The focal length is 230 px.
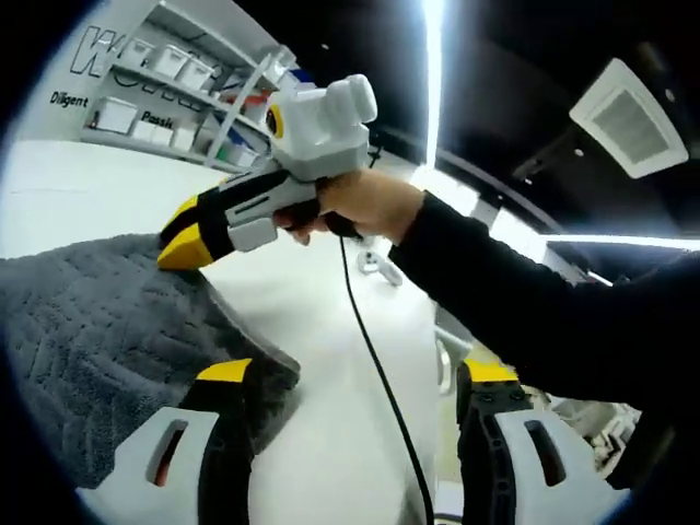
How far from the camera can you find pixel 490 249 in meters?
0.208

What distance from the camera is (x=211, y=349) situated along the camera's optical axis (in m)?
0.113

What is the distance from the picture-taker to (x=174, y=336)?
100 millimetres

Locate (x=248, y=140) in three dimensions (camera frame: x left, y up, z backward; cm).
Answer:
(158.5, 182.2, -289.4)

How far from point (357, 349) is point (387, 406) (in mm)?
83

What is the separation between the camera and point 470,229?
8.33 inches

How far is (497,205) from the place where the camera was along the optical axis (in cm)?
503.0

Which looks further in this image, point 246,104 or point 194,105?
point 246,104

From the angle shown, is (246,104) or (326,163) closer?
(326,163)

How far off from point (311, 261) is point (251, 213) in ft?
1.046

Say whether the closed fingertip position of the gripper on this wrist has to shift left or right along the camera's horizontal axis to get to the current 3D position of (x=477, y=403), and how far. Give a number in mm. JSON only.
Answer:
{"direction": "right", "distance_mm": 48}

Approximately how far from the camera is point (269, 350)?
13.6cm

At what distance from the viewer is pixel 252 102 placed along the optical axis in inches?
94.22

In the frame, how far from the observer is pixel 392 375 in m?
0.234

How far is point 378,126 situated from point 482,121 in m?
2.485

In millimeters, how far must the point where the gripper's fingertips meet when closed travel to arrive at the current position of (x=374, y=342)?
174

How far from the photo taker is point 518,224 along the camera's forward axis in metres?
4.840

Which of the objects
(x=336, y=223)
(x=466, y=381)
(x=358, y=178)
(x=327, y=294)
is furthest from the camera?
(x=327, y=294)

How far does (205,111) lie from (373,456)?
323.1cm

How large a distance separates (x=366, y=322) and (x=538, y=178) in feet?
15.506

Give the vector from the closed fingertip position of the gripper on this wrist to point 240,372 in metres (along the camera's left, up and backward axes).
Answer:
(0.048, 0.001, 0.038)

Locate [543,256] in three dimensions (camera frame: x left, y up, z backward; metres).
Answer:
(-4.875, 0.137, -4.539)

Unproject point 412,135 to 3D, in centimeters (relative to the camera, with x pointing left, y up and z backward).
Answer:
(-125.7, 271.7, -435.2)

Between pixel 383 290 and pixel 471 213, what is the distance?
18.717ft

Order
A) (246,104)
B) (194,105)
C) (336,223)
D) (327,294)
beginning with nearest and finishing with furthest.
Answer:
(336,223), (327,294), (194,105), (246,104)

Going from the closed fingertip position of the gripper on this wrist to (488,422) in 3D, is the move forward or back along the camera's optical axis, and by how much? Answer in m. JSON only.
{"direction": "back", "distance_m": 0.070}

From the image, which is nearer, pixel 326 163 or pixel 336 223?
pixel 326 163
